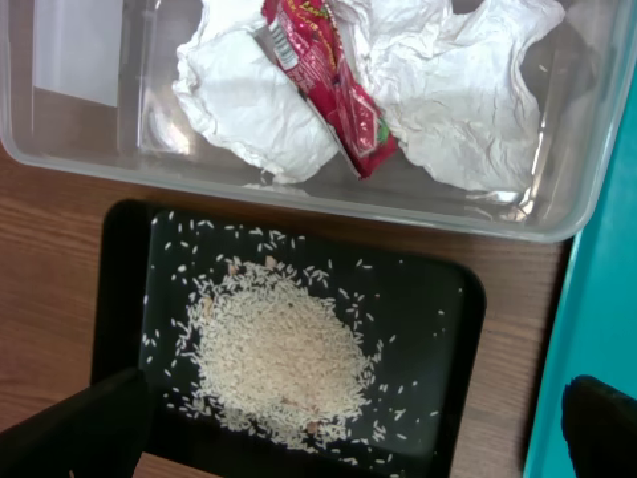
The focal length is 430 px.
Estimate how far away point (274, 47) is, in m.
0.284
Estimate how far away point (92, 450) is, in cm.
7.6
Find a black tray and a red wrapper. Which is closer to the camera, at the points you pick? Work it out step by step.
Black tray: pixel (421, 286), depth ≈ 30.2 cm
Red wrapper: pixel (303, 31), depth ≈ 26.8 cm
Comparison: 26.8 < 30.2
Closer to the camera: red wrapper
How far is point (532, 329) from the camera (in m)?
0.292
